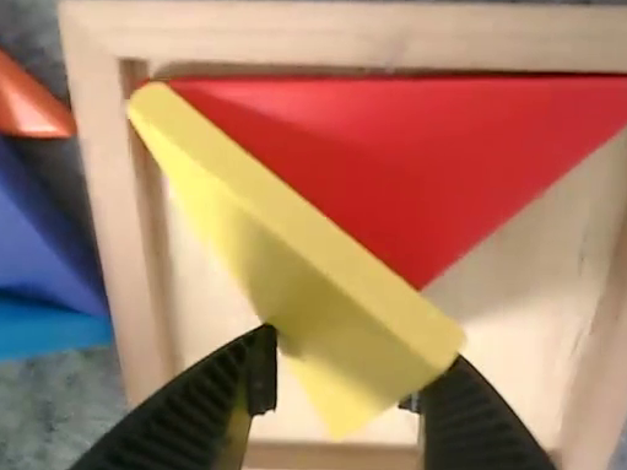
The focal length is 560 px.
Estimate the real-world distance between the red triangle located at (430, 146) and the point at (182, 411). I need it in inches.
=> I get 2.7in.
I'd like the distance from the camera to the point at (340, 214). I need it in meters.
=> The depth is 0.118m.
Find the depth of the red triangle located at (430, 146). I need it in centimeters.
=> It's roughly 11.1cm from the lens.
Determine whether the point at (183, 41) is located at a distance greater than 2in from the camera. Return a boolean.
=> True
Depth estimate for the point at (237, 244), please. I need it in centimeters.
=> I'd say 11.6cm.
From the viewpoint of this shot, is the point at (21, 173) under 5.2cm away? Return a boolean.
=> False
